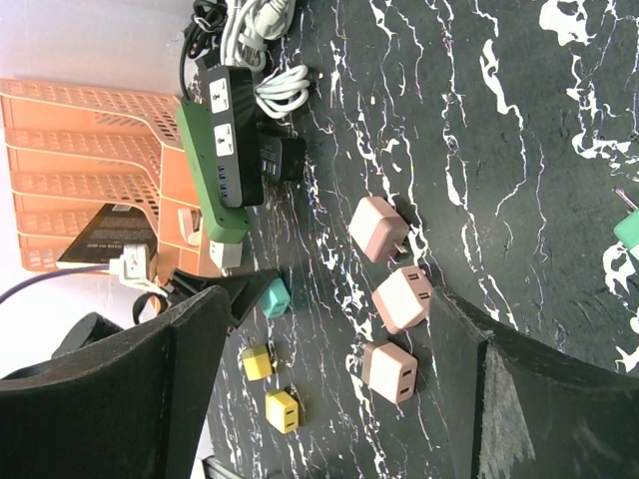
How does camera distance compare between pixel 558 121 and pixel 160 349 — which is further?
pixel 558 121

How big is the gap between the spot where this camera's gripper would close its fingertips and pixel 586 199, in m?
0.185

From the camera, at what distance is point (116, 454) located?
79 mm

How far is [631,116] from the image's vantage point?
21.9 centimetres

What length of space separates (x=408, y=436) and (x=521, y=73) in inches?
12.53

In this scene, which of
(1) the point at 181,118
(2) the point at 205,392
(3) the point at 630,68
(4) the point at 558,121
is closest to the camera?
(2) the point at 205,392

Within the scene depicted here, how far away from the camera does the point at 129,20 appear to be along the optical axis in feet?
2.168

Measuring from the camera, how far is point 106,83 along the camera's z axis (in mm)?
803

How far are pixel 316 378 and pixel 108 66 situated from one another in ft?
2.058

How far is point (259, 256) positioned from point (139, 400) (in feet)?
1.760

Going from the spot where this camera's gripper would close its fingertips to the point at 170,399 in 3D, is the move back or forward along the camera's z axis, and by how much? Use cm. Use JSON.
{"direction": "back", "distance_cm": 4.8}

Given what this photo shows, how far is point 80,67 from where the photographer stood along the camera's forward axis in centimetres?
74.9

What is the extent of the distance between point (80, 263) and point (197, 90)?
344mm

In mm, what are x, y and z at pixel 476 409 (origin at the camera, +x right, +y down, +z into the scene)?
(35, 38, 93)

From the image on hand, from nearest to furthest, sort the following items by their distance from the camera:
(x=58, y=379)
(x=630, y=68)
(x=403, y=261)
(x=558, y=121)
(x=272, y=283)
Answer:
1. (x=58, y=379)
2. (x=630, y=68)
3. (x=558, y=121)
4. (x=403, y=261)
5. (x=272, y=283)

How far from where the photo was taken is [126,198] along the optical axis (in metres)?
0.847

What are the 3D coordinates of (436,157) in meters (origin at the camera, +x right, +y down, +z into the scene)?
(0.092, -0.064, 0.334)

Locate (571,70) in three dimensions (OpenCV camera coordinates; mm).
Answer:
(148, -99, 243)

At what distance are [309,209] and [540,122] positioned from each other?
0.931ft

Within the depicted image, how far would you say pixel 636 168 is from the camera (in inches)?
8.63

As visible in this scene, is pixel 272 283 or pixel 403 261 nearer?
pixel 403 261

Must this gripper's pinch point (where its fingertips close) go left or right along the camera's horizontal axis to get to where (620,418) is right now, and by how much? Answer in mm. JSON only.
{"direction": "right", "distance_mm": 32}

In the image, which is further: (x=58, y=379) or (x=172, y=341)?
(x=172, y=341)

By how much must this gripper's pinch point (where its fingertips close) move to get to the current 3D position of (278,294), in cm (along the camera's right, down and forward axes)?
(-5.4, 5.1, 40.3)

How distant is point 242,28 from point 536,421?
21.49 inches

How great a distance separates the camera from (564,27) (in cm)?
24.3

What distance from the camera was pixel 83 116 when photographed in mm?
781
